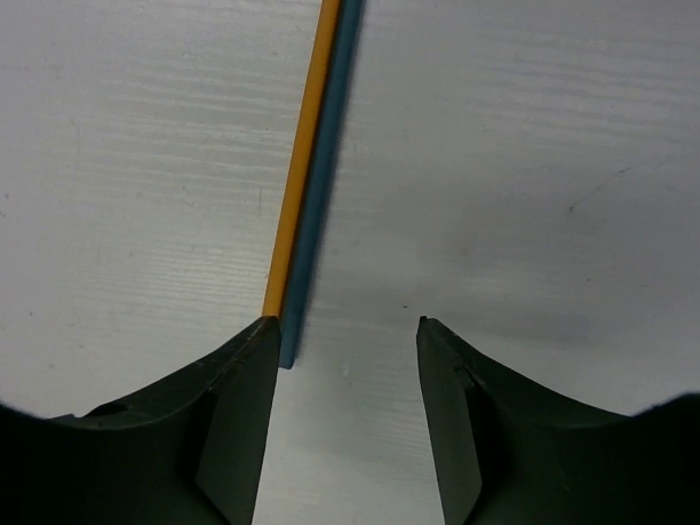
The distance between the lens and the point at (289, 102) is 5.6 inches.
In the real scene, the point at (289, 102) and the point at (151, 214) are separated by 2.6 inches, point to point.
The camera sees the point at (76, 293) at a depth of 7.0 inches.
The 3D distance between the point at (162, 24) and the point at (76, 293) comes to 4.2 inches.
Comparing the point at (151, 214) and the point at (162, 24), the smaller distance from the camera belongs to the point at (162, 24).
